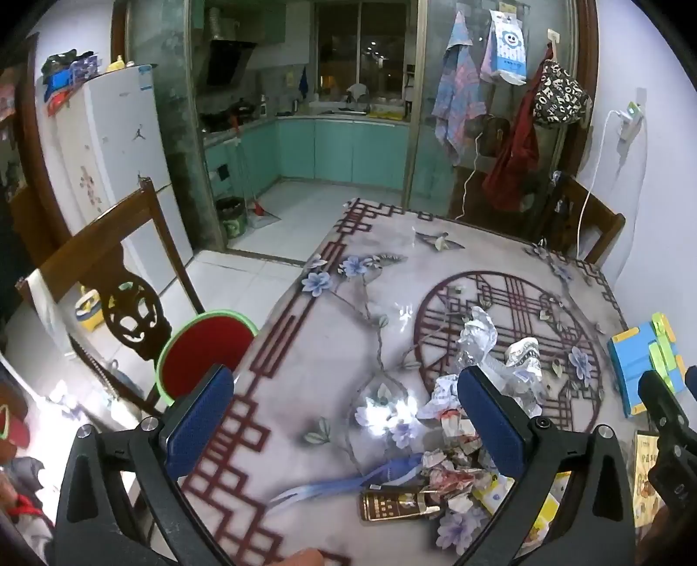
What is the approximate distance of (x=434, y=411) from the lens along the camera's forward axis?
302 millimetres

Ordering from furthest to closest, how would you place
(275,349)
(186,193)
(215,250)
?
1. (215,250)
2. (186,193)
3. (275,349)

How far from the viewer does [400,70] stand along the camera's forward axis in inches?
85.35

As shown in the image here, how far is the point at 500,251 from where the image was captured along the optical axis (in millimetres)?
623

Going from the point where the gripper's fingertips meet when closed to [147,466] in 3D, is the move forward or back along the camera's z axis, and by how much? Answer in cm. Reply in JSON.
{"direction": "back", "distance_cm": 8.7}

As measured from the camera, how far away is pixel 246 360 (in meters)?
0.385

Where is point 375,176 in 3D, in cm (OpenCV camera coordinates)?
(32.2, -112.5, 257.3)

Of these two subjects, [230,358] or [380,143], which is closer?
[230,358]

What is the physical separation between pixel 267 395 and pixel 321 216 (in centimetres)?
200.3

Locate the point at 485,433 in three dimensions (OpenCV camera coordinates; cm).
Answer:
(5.3, 5.6, 7.9)

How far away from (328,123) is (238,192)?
1.117 m

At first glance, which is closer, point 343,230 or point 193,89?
point 343,230

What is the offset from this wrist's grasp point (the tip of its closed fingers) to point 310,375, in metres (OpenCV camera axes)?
(-0.048, 0.095, 0.241)

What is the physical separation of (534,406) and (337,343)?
0.321 meters

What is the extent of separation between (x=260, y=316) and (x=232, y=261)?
58.5 cm

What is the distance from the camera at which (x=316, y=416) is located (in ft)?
1.065

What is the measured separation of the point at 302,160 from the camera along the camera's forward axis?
8.646 feet

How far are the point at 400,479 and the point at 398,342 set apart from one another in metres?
0.215

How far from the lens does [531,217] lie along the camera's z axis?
1051 mm

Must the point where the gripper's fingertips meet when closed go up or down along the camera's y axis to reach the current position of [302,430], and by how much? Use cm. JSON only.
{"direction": "down", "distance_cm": 15.4}

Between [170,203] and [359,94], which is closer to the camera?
[170,203]

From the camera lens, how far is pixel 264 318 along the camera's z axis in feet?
4.586

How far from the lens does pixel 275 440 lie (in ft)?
0.972

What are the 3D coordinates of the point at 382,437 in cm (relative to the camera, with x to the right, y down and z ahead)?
(5.0, 19.6, 30.5)

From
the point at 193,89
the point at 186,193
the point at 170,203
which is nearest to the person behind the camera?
the point at 193,89

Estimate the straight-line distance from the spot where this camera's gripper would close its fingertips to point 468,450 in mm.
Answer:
246

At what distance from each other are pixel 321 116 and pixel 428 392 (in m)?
2.712
